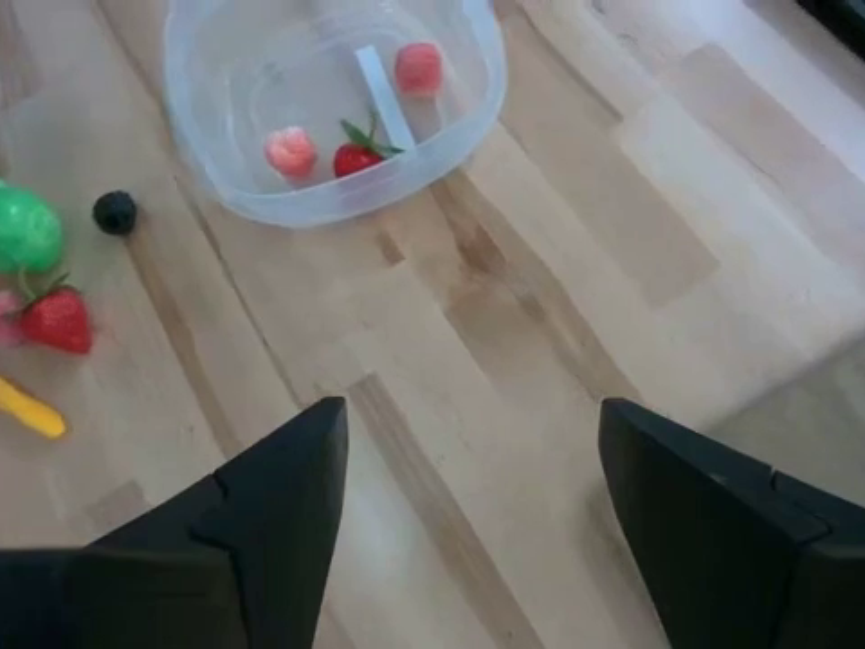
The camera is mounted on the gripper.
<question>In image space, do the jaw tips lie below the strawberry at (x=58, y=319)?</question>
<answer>yes</answer>
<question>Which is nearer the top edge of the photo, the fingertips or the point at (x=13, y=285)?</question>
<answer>the point at (x=13, y=285)</answer>
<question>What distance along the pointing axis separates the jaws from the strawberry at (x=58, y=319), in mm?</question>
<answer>186</answer>
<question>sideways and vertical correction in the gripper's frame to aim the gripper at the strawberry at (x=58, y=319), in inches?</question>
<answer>8.1 to the left; 1.8 down</answer>
